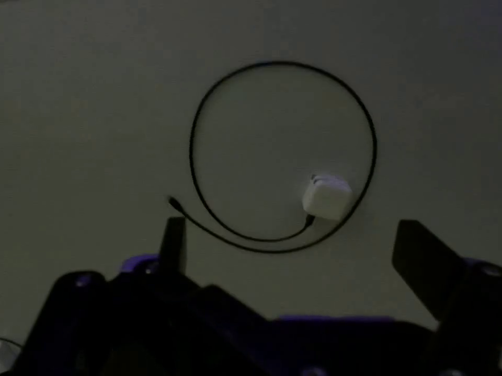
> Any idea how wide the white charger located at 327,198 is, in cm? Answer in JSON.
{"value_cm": 5.5}
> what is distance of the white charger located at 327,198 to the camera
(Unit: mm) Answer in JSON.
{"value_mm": 441}
